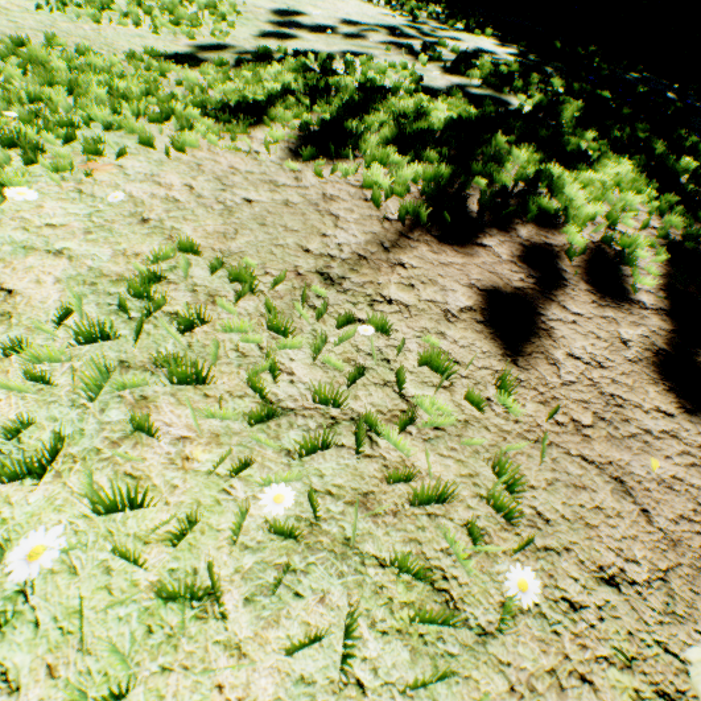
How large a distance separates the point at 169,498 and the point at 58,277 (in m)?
0.94

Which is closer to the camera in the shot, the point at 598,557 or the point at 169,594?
the point at 169,594

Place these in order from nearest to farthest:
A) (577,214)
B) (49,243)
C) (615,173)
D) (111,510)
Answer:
(111,510)
(49,243)
(577,214)
(615,173)

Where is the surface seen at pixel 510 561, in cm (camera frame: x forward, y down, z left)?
(95, 48, -37)

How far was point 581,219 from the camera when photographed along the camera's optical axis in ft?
7.19

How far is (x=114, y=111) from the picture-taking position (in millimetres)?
2366

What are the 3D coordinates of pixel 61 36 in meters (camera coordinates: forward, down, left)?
(3.30, -2.39, 2.19)

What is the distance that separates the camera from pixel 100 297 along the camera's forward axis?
1403mm

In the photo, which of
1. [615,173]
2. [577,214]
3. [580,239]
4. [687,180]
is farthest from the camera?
[687,180]

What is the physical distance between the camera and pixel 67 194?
5.95 feet

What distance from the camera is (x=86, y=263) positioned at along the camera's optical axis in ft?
5.00

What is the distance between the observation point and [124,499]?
35.7 inches

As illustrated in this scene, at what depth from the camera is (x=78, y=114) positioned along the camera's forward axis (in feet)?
7.58

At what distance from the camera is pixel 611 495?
44.6 inches

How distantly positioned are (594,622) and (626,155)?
3.32 m

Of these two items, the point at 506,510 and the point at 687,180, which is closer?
the point at 506,510

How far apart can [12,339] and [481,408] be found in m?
1.34

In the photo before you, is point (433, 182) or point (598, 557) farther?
point (433, 182)

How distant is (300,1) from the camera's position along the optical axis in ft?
17.5

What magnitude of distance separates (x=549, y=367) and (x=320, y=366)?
849mm

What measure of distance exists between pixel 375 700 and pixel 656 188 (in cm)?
327

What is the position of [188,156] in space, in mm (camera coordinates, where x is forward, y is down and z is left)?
(2215, -1003, 833)

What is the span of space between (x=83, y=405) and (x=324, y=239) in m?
1.15
